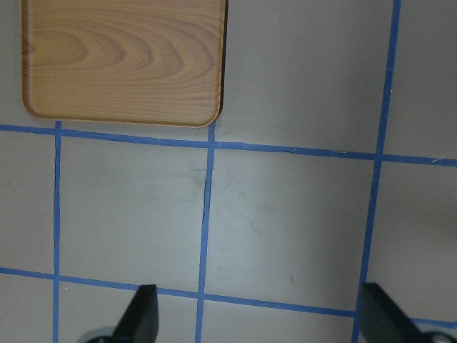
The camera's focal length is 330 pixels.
> Would moving the gripper 0.2 metres in its pointing direction leave it still before the tray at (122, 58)? Reply YES or NO.
YES
> In the wrist cam, what up/down offset separates the end effector's pointing axis from the tray? No need to be exact. Reply in plain English.
Offset is 0.19 metres up.
> What lateral correction lines the TCP up with the tray? No need to be exact. Reply in plain English.
Something like 0.17 metres to the left.
